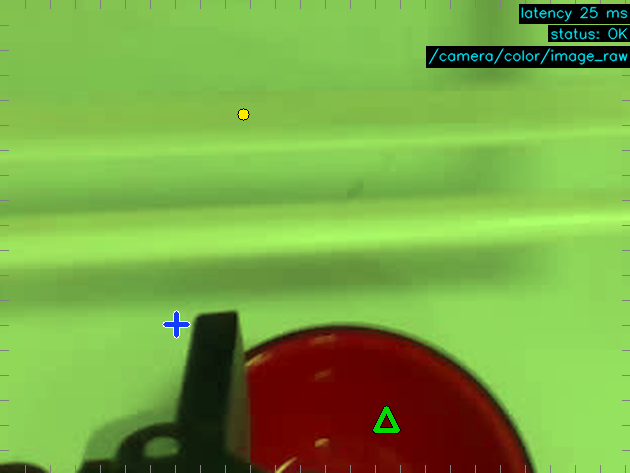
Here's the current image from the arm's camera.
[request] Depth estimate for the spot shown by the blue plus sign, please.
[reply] roughly 55.0 cm
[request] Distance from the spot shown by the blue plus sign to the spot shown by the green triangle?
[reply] roughly 10.5 cm
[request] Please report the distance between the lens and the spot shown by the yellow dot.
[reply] roughly 48.1 cm
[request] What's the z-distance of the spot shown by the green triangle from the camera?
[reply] roughly 51.8 cm
